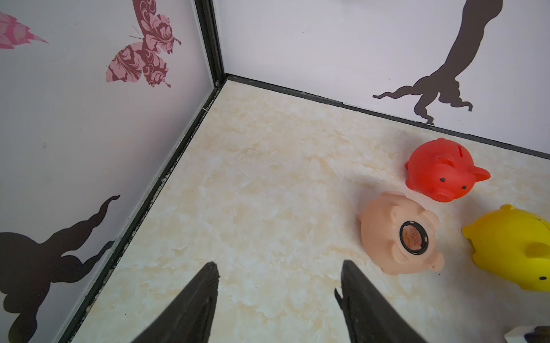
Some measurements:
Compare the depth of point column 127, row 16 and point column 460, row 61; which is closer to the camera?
point column 127, row 16
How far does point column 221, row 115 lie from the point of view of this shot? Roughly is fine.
approximately 49cm
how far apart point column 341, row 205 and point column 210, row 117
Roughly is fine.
approximately 37cm
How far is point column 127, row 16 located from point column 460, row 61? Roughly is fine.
approximately 67cm
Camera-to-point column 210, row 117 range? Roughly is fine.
approximately 48cm
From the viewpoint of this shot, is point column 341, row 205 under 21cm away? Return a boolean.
false
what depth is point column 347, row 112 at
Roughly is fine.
approximately 53cm
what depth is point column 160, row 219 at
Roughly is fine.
approximately 36cm
